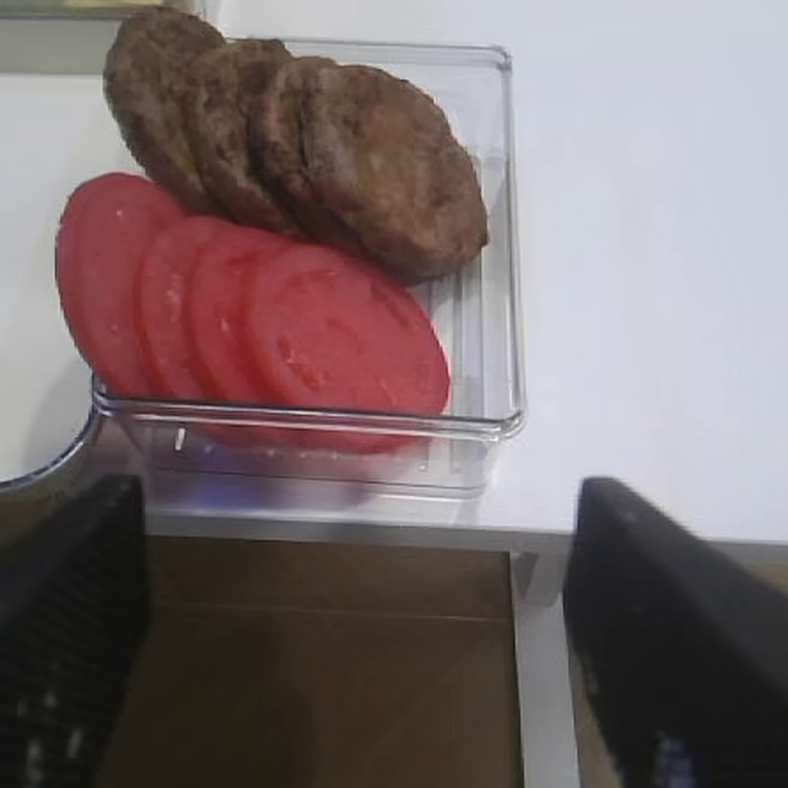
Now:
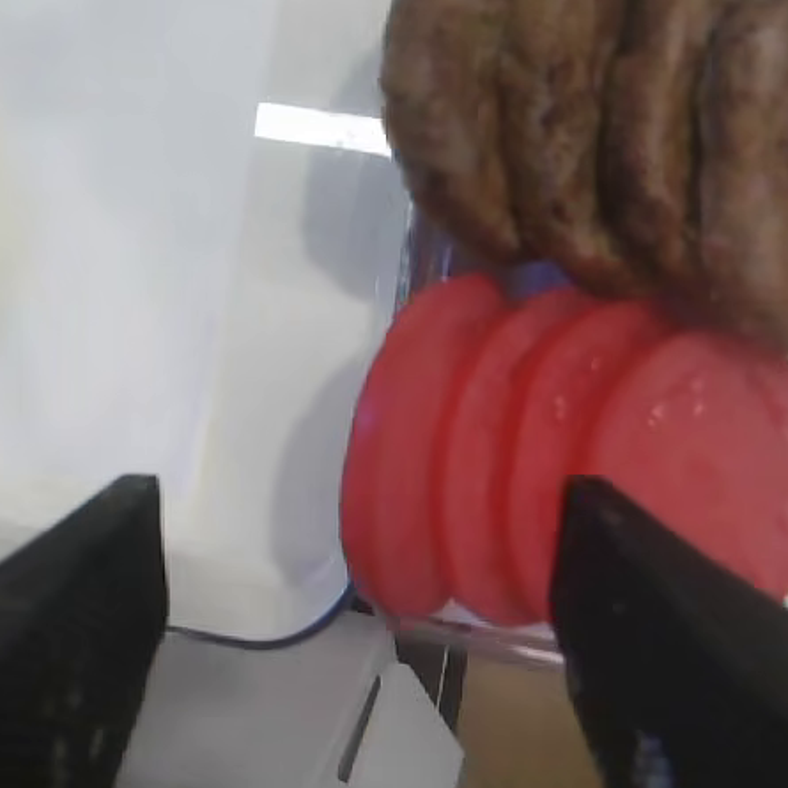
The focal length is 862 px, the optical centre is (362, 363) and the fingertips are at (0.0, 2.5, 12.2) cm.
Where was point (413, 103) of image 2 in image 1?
[120, 78]
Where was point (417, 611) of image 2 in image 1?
[133, 393]
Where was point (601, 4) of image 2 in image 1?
[240, 75]
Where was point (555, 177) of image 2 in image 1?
[215, 133]
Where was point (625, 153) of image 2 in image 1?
[258, 127]
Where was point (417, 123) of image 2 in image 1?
[123, 86]
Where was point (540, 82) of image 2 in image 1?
[201, 88]
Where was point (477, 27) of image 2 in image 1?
[164, 65]
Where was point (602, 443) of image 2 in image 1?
[262, 293]
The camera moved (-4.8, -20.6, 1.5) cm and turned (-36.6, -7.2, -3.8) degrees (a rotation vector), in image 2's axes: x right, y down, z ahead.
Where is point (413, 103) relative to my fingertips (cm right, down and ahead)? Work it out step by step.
Same point in image 1: (120, 78)
Lens distortion: small
With the camera's turn undone = (120, 78) rotated by (36.6, 7.2, 3.8) degrees = (178, -855)
Shift in y = -855 - 103 = -958 px
Pixels from centre = -855 - 363 = -1218 px
Depth = (focal length × move down - pixels from centre × move ahead) / shift = (862 × (-20.6) - (-1218) × 1.5) / (-958) = (-17757.2 - (-1827)) / (-958) = -15930.2 / (-958) = 16.6 cm
Right of the camera = (x - centre x) × depth / focal length = (413 - 362) × 16.6 / 862 = 1.0 cm
Down from the camera = (y - centre y) × depth / focal length = (103 - 363) × 16.6 / 862 = -5.0 cm
From the fingertips = (right, down, depth) - fingertips = (1.0, -5.0, 16.6) - (0.0, 2.5, 12.2) = (1.0, -7.5, 4.4) cm
Between the fingers? no
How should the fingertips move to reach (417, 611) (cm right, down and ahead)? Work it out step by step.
Same point in image 1: (133, 393)
Lens distortion: small
With the camera's turn undone = (133, 393) rotated by (36.6, 7.2, 3.8) degrees = (232, -240)
Shift in y = -240 - 611 = -851 px
Pixels from centre = -240 - 363 = -603 px
Depth = (focal length × move down - pixels from centre × move ahead) / shift = (862 × (-20.6) - (-603) × 1.5) / (-851) = (-17757.2 - (-904.5)) / (-851) = -16852.7 / (-851) = 19.8 cm
Right of the camera = (x - centre x) × depth / focal length = (417 - 362) × 19.8 / 862 = 1.3 cm
Down from the camera = (y - centre y) × depth / focal length = (611 - 363) × 19.8 / 862 = 5.7 cm
From the fingertips = (right, down, depth) - fingertips = (1.3, 5.7, 19.8) - (0.0, 2.5, 12.2) = (1.3, 3.2, 7.6) cm
Between the fingers? no
